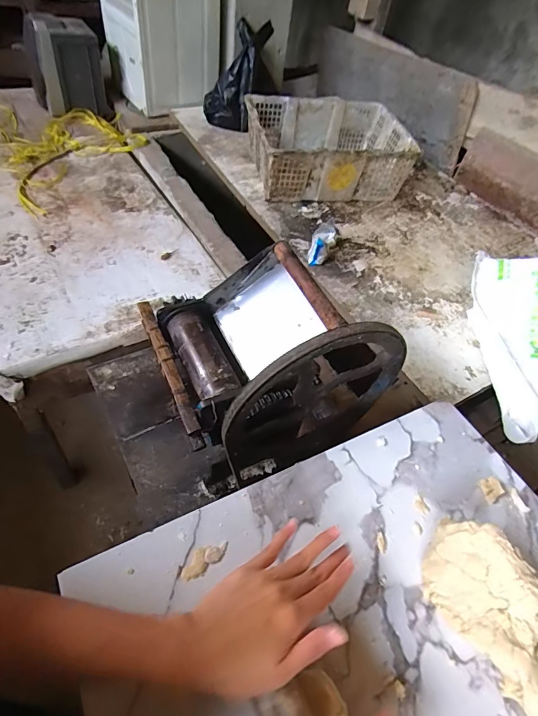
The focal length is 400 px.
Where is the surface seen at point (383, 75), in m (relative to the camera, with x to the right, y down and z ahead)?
(0.443, -1.098, 1.571)

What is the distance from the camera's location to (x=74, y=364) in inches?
33.55

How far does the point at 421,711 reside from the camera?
0.335 metres

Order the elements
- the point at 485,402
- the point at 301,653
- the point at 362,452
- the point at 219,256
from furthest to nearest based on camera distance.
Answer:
1. the point at 219,256
2. the point at 485,402
3. the point at 362,452
4. the point at 301,653

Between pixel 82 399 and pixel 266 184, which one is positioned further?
pixel 82 399

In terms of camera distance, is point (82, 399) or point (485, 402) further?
point (82, 399)

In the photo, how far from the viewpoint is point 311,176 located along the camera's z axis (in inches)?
45.53

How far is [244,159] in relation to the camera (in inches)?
52.30

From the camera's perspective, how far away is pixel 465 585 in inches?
14.15

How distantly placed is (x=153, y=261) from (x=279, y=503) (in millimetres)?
771

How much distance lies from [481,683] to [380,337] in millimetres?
332

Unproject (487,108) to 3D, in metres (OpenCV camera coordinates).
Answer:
(0.693, -0.792, 1.283)

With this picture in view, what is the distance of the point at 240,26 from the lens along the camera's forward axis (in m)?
1.400

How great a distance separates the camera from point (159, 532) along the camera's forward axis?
402 mm

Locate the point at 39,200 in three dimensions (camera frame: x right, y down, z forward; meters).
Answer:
(-0.628, -0.431, 1.109)

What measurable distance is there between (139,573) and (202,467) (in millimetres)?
295

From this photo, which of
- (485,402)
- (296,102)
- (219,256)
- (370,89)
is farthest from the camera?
(370,89)

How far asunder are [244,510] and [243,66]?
1462 mm

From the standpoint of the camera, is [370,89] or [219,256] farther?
[370,89]

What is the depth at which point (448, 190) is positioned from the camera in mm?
1389

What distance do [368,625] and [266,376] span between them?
0.819 ft

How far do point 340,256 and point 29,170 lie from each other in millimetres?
949

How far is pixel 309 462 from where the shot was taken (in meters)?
0.471
